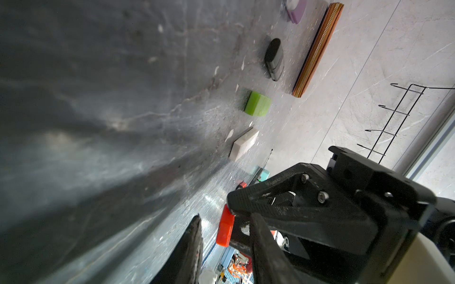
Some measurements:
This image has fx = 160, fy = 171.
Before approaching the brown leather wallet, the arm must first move 22.2 centimetres to the right and 15.5 centimetres up.
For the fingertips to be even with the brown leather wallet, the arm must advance 33.8 centimetres.
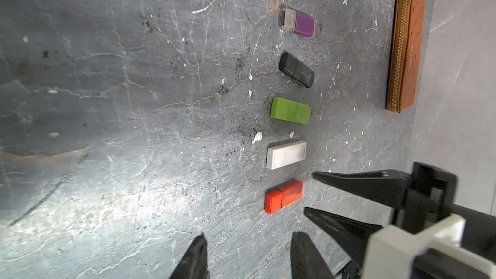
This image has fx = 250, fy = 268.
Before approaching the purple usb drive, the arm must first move 4.5 centimetres to the right and 5.3 centimetres up.
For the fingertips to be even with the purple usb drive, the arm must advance 17.3 centimetres.
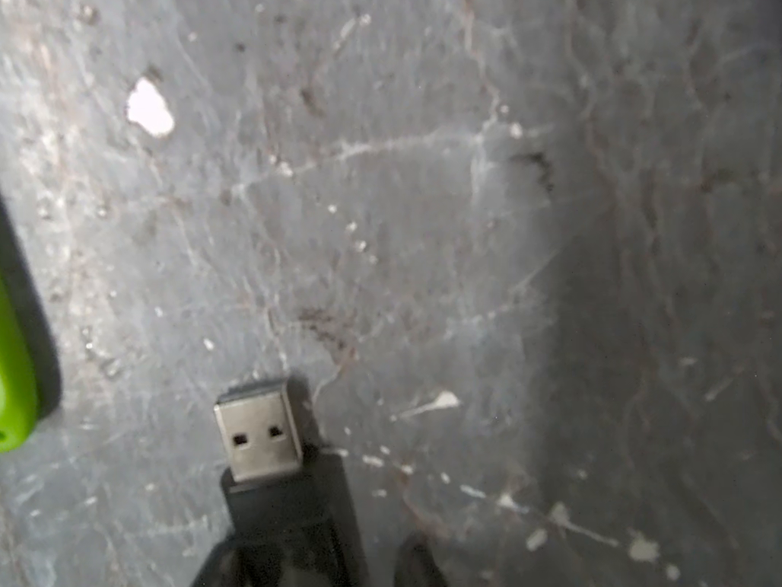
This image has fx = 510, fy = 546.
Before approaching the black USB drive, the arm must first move 0.8 centimetres to the left and 1.1 centimetres up.
